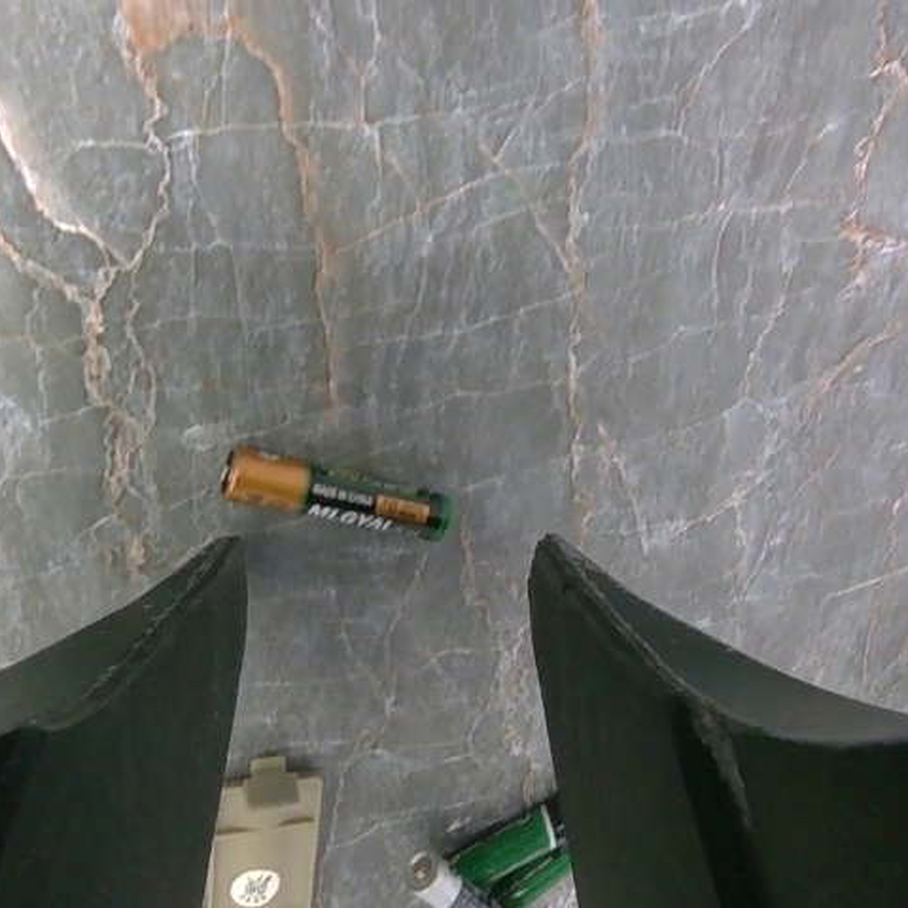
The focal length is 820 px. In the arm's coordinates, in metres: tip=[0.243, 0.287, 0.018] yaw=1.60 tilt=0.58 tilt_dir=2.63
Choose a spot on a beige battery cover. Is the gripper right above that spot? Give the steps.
Beige battery cover: pixel (267, 823)
Where the gripper would land: (376, 533)
Offset right in the picture ≈ -0.025 m
Offset up in the picture ≈ -0.068 m
Picture right, in the arm's axes = (cos(yaw), sin(yaw)) = (cos(1.60), sin(1.60)) = (-0.029, 1.000)
Picture up, in the arm's axes = (-sin(yaw), cos(yaw)) = (-1.000, -0.029)
Move = offset right × picture right + offset up × picture up = -0.025 × (-0.029, 1.000) + (-0.068) × (-1.000, -0.029) = (0.069, -0.023) m
Target = tip + move = (0.243, 0.287) + (0.069, -0.023) = (0.312, 0.264) m
Distance to move = √(0.069² + (-0.023)²) = 0.073 m
Lined up (within 0.02 m)? 0.073 ≥ 0.02, so no
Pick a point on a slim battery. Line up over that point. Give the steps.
Slim battery: pixel (267, 481)
Where the gripper would land: (376, 533)
Offset right in the picture ≈ -0.021 m
Offset up in the picture ≈ 0.015 m
Picture right, in the arm's axes = (cos(yaw), sin(yaw)) = (cos(1.60), sin(1.60)) = (-0.029, 1.000)
Picture up, in the arm's axes = (-sin(yaw), cos(yaw)) = (-1.000, -0.029)
Move = offset right × picture right + offset up × picture up = -0.021 × (-0.029, 1.000) + 0.015 × (-1.000, -0.029) = (-0.014, -0.021) m
Target = tip + move = (0.243, 0.287) + (-0.014, -0.021) = (0.229, 0.266) m
Distance to move = √((-0.014)² + (-0.021)²) = 0.025 m
Lined up before the move (within 0.02 m)? 0.025 ≥ 0.02, so no
